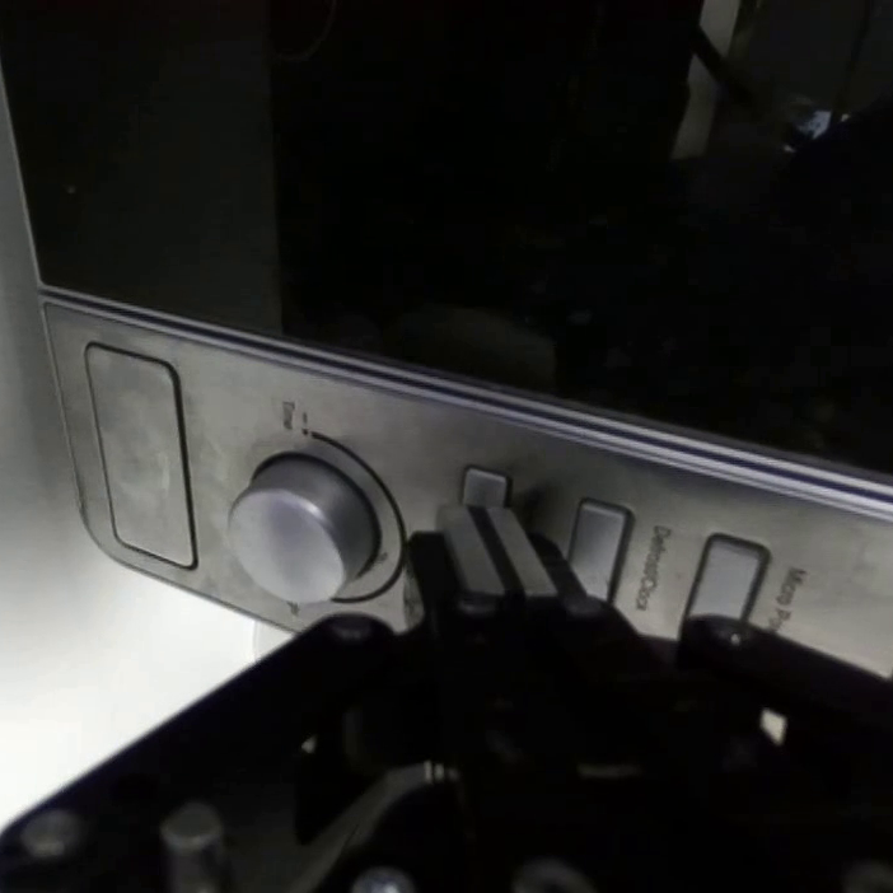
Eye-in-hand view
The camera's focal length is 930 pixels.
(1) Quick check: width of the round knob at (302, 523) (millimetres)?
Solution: 28 mm.
